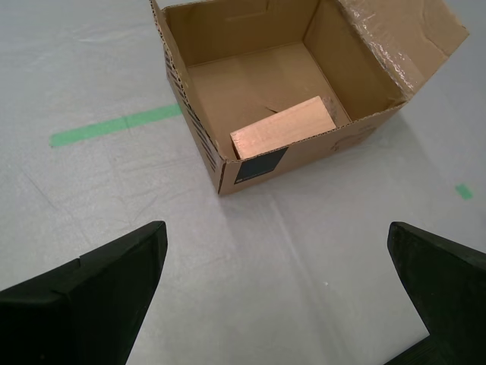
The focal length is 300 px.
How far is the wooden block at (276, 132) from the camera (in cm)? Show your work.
Actual size ≈ 12.2 cm
Edge pixels: (235, 150), (328, 111)
Size in the image = sqrt((328 - 235)^2 + (150 - 111)^2) = 101 px
Distance = focal length * actual size / size in the image = 300 * 12.2 / 101 = 36.2 cm
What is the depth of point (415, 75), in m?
0.320
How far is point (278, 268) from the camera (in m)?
0.341
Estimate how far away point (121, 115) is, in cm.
37.5
